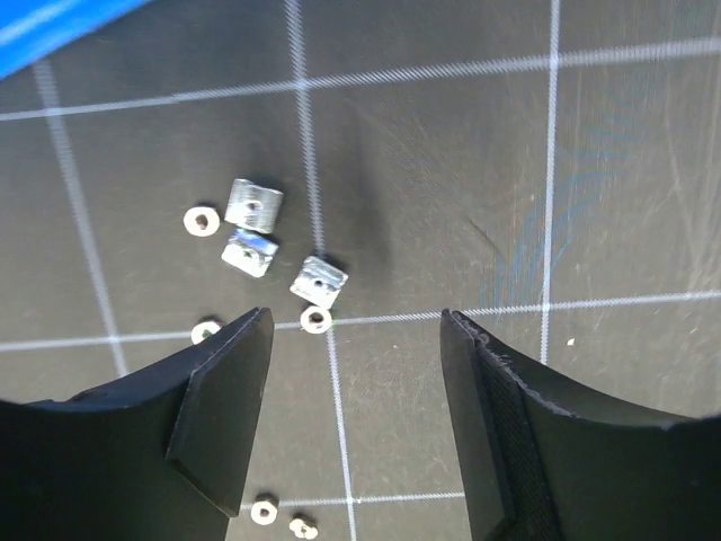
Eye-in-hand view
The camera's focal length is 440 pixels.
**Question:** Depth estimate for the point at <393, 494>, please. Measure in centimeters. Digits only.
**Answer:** 24.4

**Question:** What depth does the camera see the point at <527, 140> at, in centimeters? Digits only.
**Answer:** 18.9

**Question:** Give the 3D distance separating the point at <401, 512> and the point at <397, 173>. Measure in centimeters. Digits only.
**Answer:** 18.8

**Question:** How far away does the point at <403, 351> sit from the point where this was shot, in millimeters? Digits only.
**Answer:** 219

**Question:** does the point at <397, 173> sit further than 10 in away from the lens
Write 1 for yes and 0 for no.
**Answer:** 0

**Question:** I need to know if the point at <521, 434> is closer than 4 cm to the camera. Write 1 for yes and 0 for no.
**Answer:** 0

